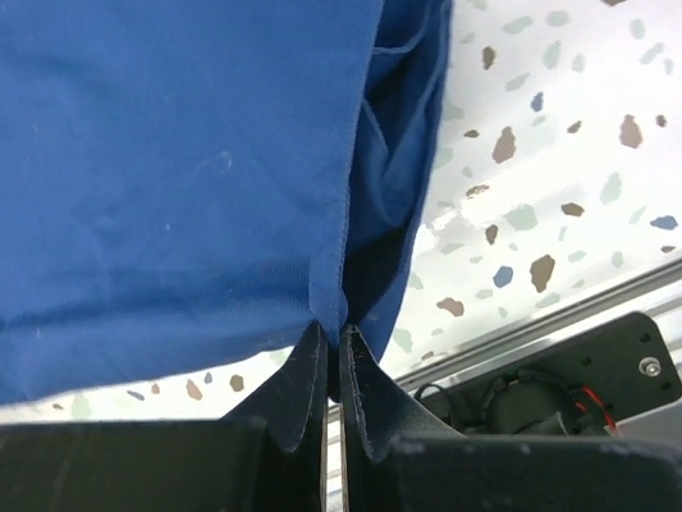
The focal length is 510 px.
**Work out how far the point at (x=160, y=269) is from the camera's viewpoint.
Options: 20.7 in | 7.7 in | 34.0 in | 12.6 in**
12.6 in

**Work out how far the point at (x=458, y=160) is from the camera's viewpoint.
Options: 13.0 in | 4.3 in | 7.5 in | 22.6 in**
13.0 in

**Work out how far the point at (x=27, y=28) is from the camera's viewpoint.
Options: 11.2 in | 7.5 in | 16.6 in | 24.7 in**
11.2 in

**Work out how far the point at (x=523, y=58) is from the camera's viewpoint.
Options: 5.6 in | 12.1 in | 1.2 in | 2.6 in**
12.1 in

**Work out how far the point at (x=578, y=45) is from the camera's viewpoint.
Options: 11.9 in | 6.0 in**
11.9 in

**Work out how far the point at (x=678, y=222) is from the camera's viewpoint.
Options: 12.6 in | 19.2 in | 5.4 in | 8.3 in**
12.6 in

